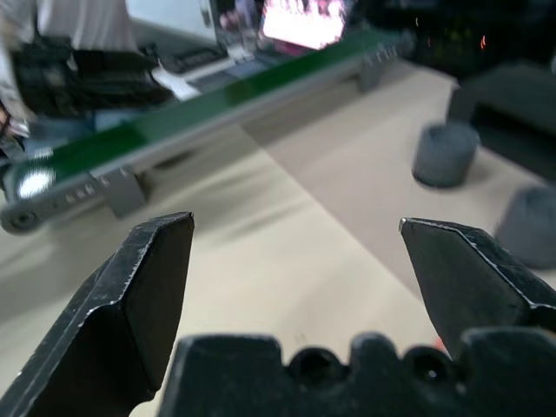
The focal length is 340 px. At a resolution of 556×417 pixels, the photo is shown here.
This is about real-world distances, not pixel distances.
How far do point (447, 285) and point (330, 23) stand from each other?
0.821 meters

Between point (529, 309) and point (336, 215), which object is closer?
point (529, 309)

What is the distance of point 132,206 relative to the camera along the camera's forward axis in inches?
16.59

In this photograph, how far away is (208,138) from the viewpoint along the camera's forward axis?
439 mm

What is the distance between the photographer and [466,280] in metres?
0.073

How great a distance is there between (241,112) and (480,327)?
1.392 ft

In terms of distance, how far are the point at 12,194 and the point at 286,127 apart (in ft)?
1.223

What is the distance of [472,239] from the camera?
73 mm

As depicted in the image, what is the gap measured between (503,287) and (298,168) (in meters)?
0.422

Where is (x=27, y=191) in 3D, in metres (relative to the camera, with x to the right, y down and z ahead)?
(-0.252, -0.017, 0.348)

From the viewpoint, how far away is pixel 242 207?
434mm

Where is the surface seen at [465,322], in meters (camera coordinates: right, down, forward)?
(0.041, 0.024, 0.073)

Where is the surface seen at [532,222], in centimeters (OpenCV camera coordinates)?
(22.5, 1.2, 29.5)

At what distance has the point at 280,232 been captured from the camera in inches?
15.56

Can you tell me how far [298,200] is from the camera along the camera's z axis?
0.434 m

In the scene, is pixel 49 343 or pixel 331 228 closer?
pixel 49 343

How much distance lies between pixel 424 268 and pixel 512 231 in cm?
27.7

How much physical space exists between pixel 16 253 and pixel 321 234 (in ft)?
1.212

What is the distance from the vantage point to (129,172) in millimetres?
392

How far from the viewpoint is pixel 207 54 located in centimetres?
98.4

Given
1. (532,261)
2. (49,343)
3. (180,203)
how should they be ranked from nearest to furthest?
(49,343) < (532,261) < (180,203)

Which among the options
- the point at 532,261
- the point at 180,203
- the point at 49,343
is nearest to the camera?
the point at 49,343

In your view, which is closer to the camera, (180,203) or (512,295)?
(512,295)
